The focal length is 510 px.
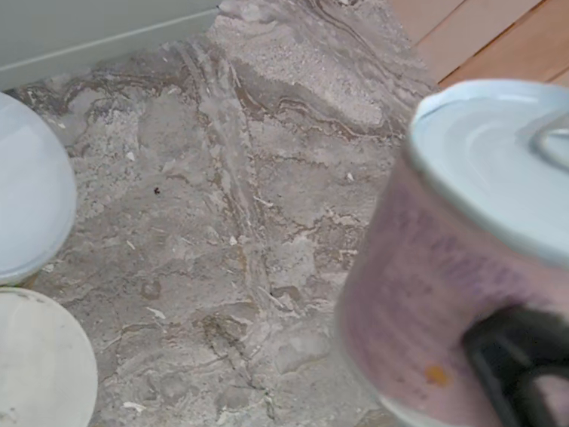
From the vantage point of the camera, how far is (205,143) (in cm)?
37.2

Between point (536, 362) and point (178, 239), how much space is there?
23.8cm

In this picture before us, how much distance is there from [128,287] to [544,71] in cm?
51.8

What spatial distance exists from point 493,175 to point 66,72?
278 millimetres

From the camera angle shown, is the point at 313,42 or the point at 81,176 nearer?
the point at 81,176

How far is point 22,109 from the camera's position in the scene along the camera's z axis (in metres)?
0.195

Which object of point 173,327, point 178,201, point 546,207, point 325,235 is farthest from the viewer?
point 325,235

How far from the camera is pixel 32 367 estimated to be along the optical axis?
167 mm

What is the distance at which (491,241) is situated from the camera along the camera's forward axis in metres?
0.115

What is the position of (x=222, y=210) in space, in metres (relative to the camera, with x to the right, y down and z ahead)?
(-0.045, -0.001, 0.357)

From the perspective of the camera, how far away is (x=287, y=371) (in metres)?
0.336

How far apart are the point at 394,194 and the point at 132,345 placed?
19.3 centimetres

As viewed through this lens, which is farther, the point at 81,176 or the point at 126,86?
the point at 126,86

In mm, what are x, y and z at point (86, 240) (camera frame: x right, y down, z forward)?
(-116, 14, 282)

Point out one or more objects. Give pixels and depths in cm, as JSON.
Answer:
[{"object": "pull-tab lid", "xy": [550, 254], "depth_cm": 11.2}]

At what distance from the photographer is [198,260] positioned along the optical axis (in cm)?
32.6

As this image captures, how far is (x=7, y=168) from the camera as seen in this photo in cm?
18.0

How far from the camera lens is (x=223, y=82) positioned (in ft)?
1.339
